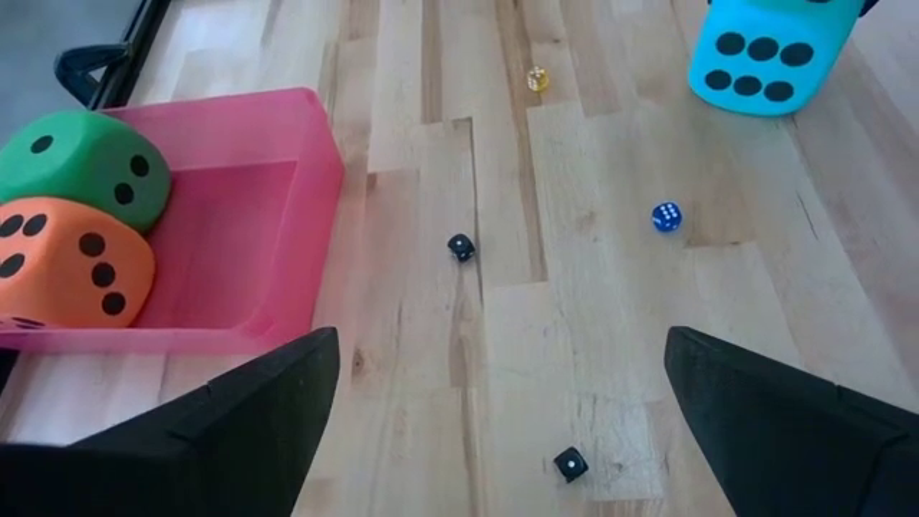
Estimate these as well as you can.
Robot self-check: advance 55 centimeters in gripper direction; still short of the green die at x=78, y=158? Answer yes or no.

No.

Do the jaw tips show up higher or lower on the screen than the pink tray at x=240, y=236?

In the camera image, the jaw tips appear lower than the pink tray at x=240, y=236.

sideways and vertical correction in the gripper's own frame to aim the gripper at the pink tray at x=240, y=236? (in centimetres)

Move 18.7 centimeters to the left and 4.9 centimeters down.

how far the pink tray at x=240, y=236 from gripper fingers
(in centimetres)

It measures 32.0 centimeters.

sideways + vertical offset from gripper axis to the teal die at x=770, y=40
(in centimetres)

To line the gripper up with the teal die at x=770, y=40 in its own frame, it should move 18.0 centimeters to the right and 8.8 centimeters up.

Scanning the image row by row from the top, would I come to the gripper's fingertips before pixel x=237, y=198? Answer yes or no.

No.

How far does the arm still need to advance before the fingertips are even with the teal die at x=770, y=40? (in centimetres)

22.1 centimeters forward.

